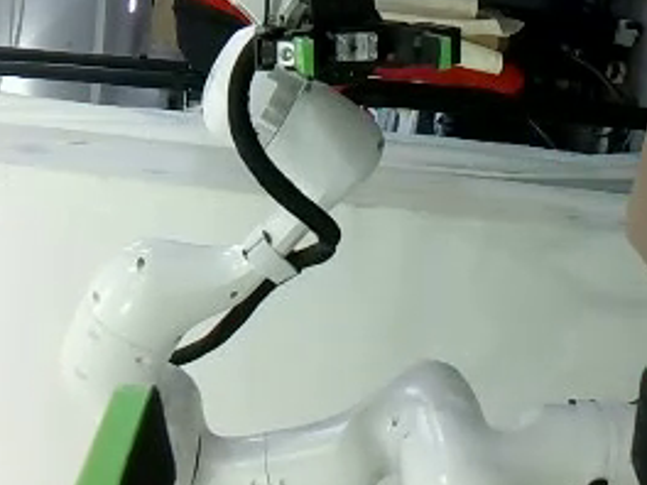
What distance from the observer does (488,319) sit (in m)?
2.09

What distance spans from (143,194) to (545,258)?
92.4 cm

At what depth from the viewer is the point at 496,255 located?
6.635 ft

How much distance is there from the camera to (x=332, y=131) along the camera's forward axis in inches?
30.61

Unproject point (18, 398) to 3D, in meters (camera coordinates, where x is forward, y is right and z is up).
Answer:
(2.115, -0.760, -0.397)

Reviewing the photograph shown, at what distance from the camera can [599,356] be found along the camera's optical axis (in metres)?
2.13

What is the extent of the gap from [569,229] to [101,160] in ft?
3.54

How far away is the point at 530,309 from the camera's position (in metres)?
2.08

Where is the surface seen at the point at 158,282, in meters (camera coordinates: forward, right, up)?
(0.821, -0.154, -0.039)

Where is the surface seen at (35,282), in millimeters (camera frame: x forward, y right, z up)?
(1982, -663, -102)

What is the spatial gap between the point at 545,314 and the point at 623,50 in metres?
1.36

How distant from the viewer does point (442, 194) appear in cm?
199.6

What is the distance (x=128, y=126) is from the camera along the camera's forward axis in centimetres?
222.2

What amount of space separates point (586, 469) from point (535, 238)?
1113 millimetres

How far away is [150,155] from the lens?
203.6 cm

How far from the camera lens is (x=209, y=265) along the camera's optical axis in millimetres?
826
